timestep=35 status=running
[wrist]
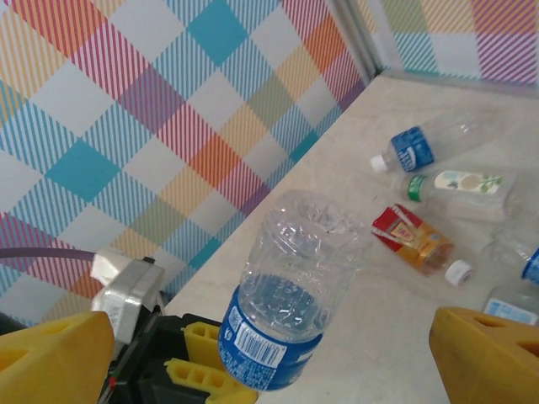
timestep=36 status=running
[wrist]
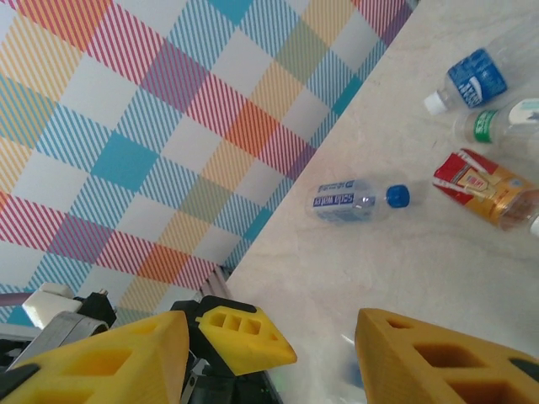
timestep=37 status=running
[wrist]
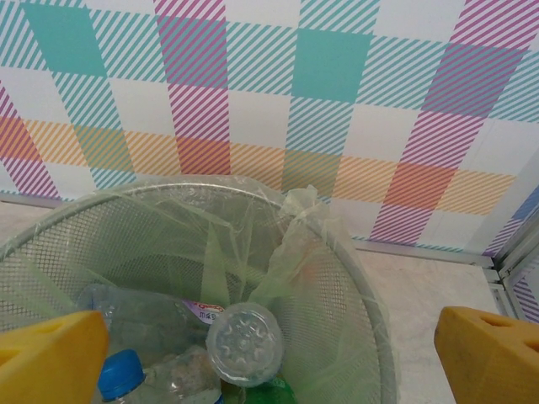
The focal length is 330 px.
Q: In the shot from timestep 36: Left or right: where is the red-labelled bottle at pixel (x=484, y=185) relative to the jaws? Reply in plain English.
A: Hmm, right.
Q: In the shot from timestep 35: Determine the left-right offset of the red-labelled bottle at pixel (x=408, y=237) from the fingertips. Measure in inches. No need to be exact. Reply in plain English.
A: 7 in right.
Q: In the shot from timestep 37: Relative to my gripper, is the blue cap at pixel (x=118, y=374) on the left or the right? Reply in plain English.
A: For the blue cap at pixel (x=118, y=374), it's left.
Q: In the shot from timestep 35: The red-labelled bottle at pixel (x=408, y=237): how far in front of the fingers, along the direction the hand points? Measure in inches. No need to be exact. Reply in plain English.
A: I'd say 12 in.
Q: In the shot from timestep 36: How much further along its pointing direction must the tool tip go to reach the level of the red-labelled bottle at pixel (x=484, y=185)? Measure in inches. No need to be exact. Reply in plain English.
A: It's 10 in.
